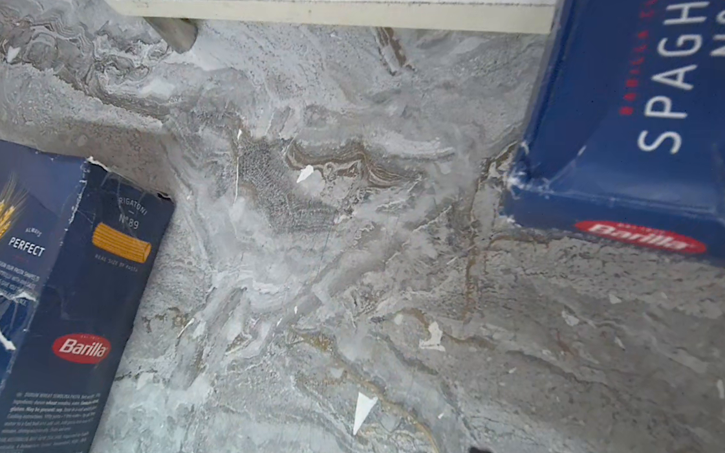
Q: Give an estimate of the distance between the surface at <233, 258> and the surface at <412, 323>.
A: 11.8 centimetres
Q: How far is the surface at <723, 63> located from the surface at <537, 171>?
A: 4.8 centimetres
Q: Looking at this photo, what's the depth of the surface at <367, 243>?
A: 24.6 centimetres
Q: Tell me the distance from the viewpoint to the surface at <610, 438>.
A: 19.1 centimetres
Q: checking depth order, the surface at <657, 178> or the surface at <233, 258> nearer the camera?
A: the surface at <657, 178>
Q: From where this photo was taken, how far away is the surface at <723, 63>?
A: 12.1 centimetres
